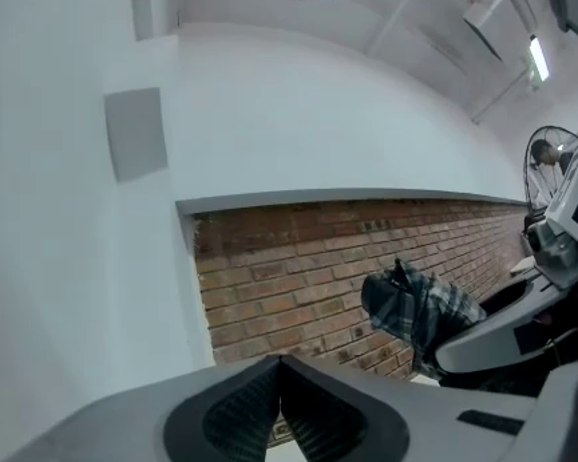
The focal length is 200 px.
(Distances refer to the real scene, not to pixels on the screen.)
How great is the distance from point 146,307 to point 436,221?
4.770 feet

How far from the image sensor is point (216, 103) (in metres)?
0.73

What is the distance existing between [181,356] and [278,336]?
0.34 metres

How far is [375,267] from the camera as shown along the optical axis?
2.699ft

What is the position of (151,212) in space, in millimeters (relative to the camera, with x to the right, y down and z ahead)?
(-338, -54, 442)

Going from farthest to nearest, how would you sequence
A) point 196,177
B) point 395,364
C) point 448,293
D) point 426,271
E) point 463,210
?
point 463,210, point 426,271, point 395,364, point 196,177, point 448,293

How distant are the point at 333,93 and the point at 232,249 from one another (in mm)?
1021

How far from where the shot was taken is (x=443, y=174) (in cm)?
109.8

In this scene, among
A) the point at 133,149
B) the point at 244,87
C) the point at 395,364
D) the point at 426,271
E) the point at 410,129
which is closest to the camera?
the point at 133,149

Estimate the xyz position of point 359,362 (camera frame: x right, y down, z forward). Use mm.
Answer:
(268, 478, 632)

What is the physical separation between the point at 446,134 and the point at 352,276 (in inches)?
66.32

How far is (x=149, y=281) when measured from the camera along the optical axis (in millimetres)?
376

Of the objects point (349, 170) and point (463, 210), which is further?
point (463, 210)

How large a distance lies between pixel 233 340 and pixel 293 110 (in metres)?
0.94

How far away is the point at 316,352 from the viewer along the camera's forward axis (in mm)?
606

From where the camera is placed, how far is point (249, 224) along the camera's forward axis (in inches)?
28.78

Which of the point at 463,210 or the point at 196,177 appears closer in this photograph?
the point at 196,177

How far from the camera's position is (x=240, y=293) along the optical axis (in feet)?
2.03

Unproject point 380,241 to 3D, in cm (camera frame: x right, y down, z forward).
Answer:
(42.2, 4.3, 89.0)

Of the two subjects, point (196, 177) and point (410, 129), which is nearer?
point (196, 177)

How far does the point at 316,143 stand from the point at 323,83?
583 millimetres

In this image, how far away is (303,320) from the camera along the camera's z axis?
641 mm

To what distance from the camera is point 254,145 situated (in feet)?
2.25
